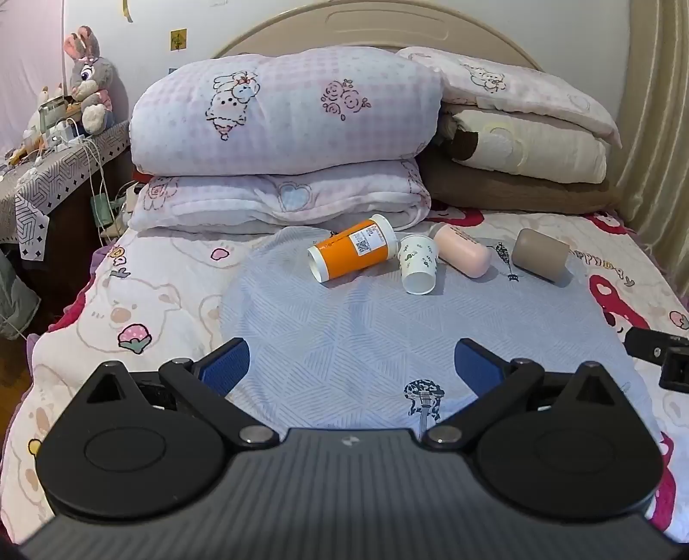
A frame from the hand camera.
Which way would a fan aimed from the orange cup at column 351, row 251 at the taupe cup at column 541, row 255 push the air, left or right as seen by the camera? right
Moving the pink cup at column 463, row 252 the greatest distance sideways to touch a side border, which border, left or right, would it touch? left
